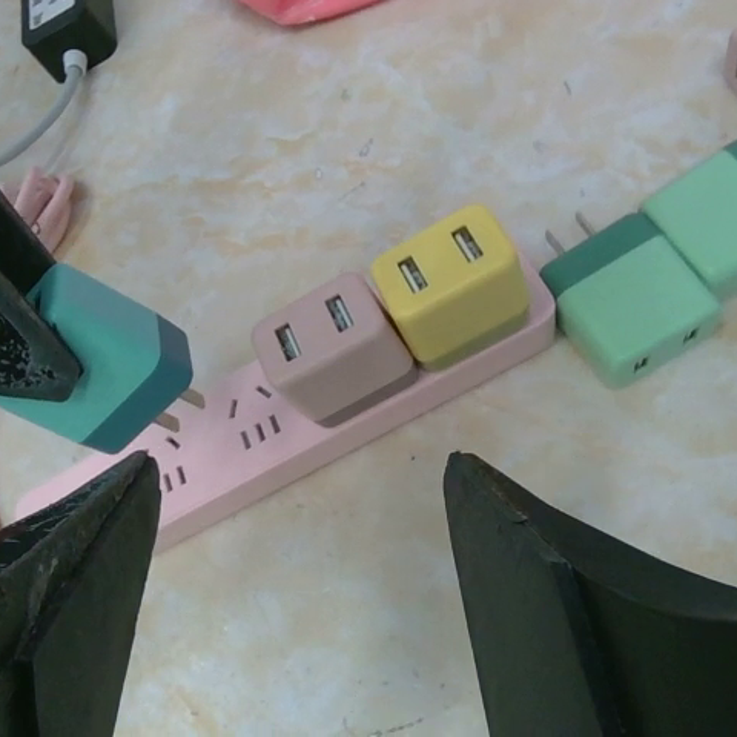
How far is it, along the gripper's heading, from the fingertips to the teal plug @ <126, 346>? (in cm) The along-axis distance from the fingertips to the teal plug @ <126, 346> works out to 3.9 centimeters.
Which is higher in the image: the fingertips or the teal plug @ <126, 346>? The teal plug @ <126, 346> is higher in the image.
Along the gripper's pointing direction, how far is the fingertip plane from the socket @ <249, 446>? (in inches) For the fingertips to be even with the socket @ <249, 446>, the arm must advance 2.3 inches.
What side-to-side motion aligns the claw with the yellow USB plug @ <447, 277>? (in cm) Seen from the wrist camera, the yellow USB plug @ <447, 277> is offset from the fingertips by 3.9 centimeters right.
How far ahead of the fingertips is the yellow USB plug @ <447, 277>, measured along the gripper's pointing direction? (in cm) Along where the gripper points, the separation between its tips and the yellow USB plug @ <447, 277> is 6.3 centimeters.
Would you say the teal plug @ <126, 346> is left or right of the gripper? The teal plug @ <126, 346> lies to the gripper's left.
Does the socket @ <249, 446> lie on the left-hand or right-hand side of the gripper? The socket @ <249, 446> lies to the gripper's left.
